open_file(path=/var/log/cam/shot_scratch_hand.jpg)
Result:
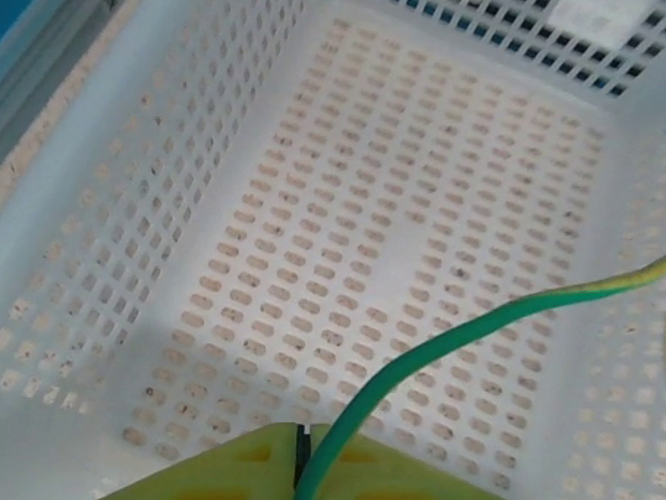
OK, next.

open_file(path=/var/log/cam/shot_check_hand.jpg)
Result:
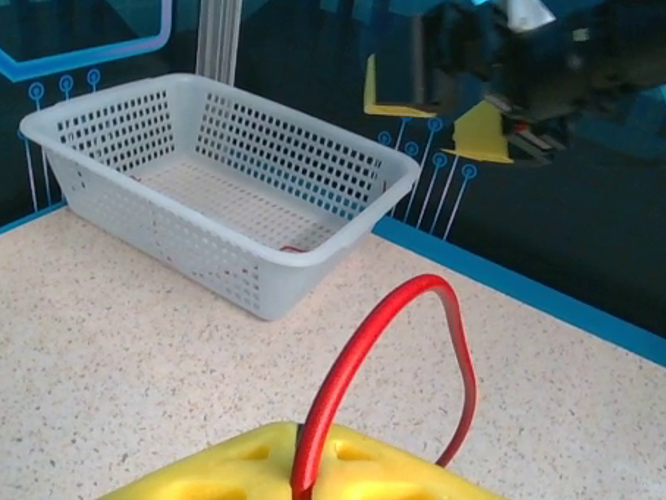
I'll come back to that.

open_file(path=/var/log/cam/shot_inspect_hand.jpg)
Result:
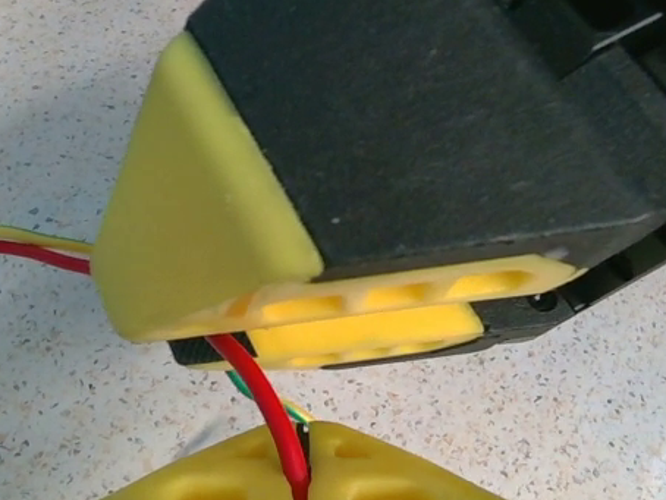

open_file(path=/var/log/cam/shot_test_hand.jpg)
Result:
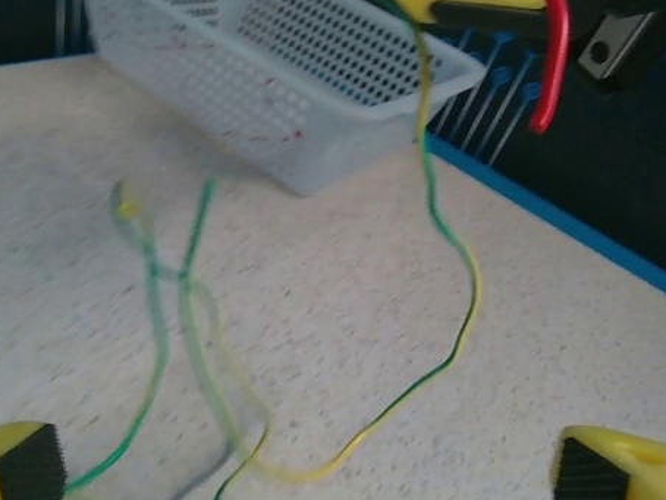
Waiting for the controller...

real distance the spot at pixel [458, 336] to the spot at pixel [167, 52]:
12.9 inches
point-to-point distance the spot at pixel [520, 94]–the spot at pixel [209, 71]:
13.8 inches
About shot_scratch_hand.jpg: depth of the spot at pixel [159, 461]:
9.6 inches
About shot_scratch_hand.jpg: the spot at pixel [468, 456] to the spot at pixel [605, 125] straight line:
7.9 inches
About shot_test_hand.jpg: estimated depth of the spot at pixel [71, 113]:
18.3 inches
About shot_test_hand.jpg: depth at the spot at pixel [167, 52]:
18.5 inches
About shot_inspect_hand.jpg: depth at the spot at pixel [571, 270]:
2.7 inches
